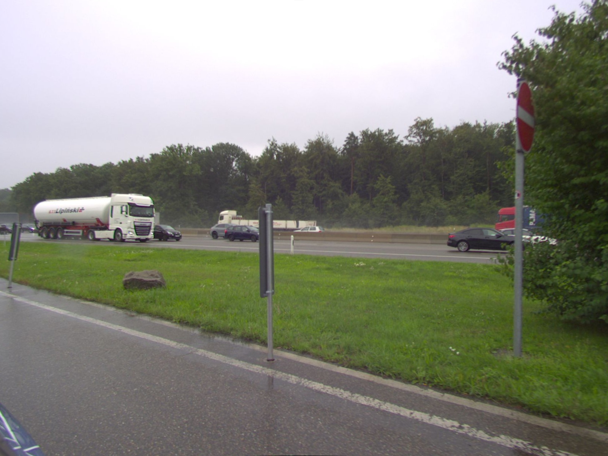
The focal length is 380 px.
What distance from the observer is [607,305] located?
4506 mm

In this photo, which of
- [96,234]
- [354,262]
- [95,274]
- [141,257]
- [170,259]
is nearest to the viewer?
[95,274]

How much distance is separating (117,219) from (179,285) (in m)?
24.6

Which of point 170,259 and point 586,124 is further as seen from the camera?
point 170,259

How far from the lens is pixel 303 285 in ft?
31.1

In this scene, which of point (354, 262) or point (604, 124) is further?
point (354, 262)

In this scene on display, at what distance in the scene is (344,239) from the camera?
123 ft

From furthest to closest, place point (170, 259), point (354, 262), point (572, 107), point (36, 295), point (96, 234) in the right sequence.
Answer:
point (96, 234) > point (170, 259) > point (354, 262) > point (36, 295) > point (572, 107)

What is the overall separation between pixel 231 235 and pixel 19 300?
27.6 metres

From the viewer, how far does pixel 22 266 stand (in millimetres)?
14665

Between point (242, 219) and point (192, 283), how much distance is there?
4817 centimetres

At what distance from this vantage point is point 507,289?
1062 cm

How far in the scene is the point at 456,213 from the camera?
79196 mm

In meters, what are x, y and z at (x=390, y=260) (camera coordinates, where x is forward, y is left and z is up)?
(15.71, -3.57, -1.31)

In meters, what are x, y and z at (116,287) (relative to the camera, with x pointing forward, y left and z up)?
(9.00, 4.45, -1.39)

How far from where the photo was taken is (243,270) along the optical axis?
581 inches

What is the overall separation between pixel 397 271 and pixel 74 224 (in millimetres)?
31998

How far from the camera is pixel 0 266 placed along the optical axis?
15212mm

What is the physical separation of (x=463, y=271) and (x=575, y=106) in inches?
385

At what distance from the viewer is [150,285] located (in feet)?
27.3

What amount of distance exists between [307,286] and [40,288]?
702 centimetres

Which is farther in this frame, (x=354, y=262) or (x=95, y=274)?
(x=354, y=262)

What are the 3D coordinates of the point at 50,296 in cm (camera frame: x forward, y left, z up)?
(901, 604, -158)
